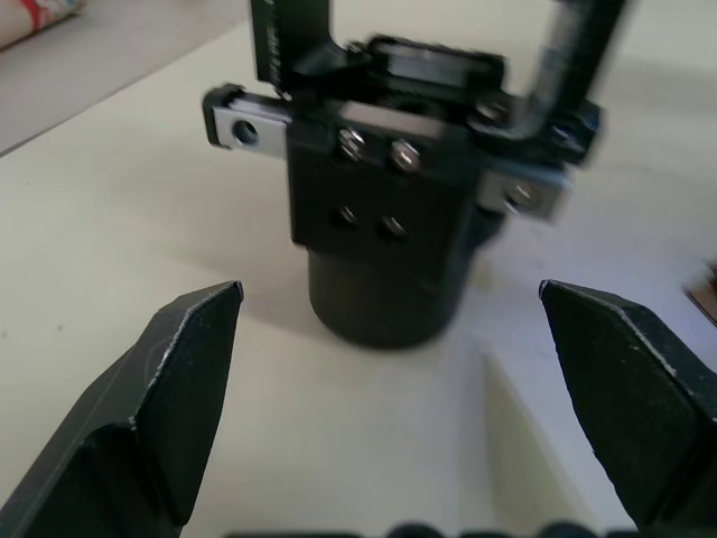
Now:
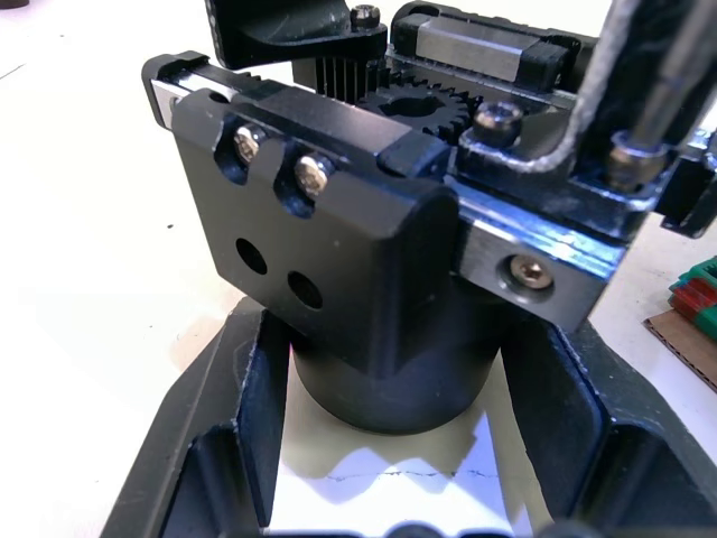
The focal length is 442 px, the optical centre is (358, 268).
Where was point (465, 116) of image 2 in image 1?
on the gripper
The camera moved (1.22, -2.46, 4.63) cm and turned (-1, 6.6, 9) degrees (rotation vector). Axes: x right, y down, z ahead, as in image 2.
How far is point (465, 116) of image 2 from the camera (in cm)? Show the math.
Same point in image 1: it moves with the camera, so can't triangulate
Depth by eye ≈ 6.2 cm
